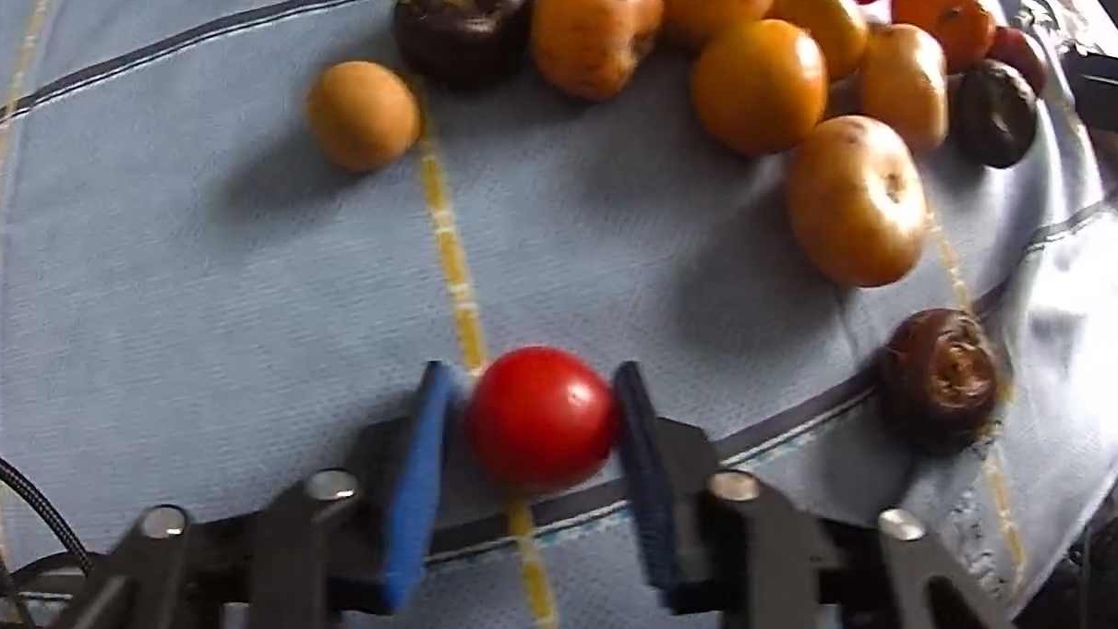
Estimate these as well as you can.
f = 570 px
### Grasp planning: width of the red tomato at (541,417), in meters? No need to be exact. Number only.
0.03

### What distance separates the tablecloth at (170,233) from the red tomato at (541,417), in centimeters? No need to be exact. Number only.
11

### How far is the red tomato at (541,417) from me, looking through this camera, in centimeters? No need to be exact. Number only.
10

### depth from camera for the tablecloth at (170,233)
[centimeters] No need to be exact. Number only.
13

